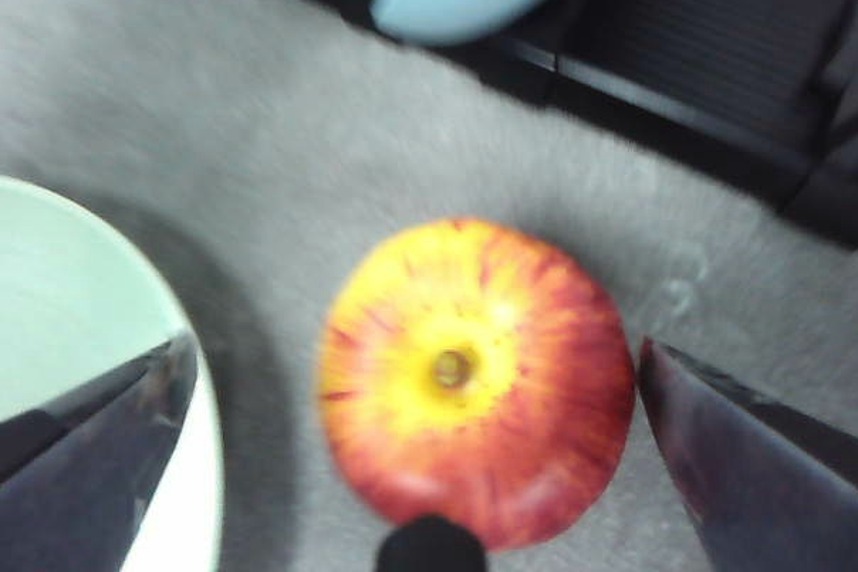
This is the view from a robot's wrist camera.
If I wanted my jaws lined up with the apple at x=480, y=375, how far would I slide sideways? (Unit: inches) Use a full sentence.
The left/right gap between the gripper fingers and the apple at x=480, y=375 measures 0.5 in right.

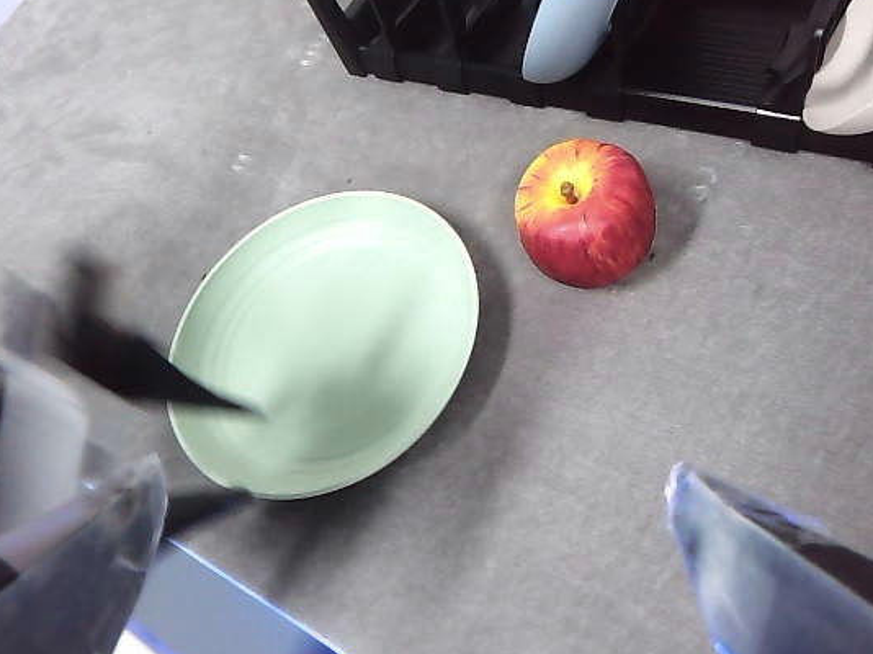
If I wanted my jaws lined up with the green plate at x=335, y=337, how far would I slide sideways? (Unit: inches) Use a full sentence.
The left/right gap between the gripper fingers and the green plate at x=335, y=337 measures 2.0 in left.

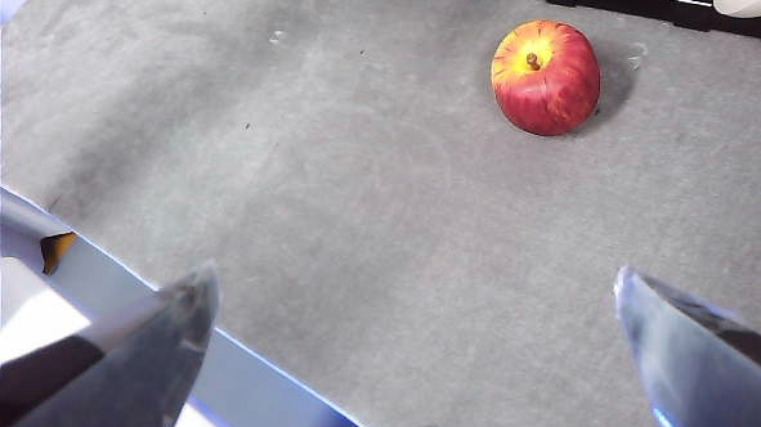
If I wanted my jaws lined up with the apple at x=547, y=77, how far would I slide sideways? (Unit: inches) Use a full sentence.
The left/right gap between the gripper fingers and the apple at x=547, y=77 measures 3.1 in right.

